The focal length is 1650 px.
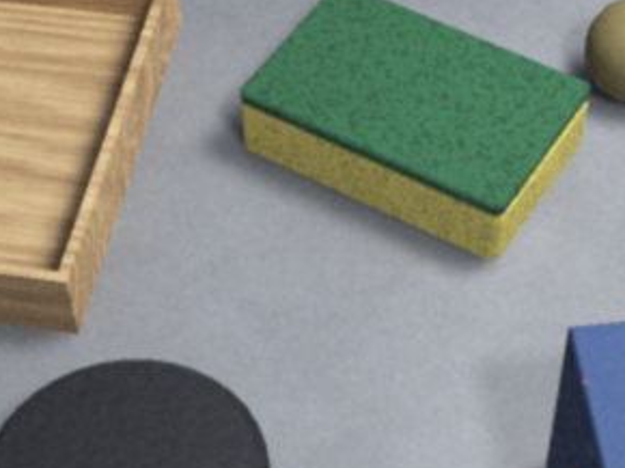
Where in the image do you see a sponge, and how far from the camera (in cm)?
(414,117), 57.5 cm

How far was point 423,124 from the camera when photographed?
1.880 feet

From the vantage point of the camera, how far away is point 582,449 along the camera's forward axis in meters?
0.46

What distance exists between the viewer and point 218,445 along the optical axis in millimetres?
485

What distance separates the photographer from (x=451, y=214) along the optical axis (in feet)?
1.85

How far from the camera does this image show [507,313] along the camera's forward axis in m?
0.56

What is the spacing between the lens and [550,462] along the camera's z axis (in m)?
0.51

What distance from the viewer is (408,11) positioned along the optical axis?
0.61 meters
